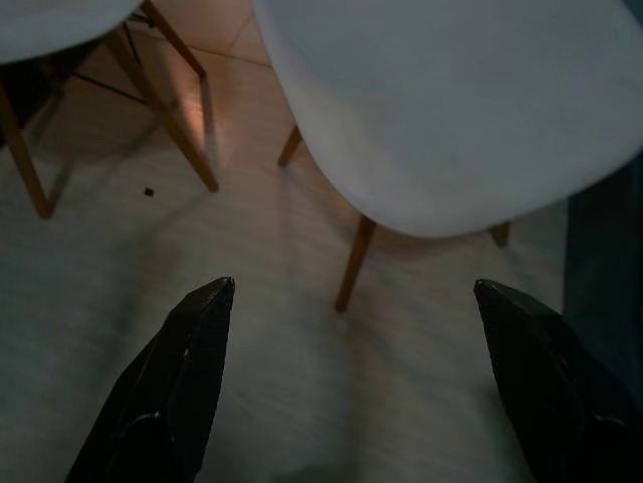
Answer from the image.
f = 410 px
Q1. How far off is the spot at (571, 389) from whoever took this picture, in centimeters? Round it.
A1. 7 centimeters

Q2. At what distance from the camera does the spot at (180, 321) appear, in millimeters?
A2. 82 millimeters

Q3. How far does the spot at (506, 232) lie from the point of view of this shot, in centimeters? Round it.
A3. 84 centimeters

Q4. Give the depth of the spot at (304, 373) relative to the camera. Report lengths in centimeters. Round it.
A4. 76 centimeters

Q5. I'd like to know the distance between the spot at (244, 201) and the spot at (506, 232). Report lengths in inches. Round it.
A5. 22 inches

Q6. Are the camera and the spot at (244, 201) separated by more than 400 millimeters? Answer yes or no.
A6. yes

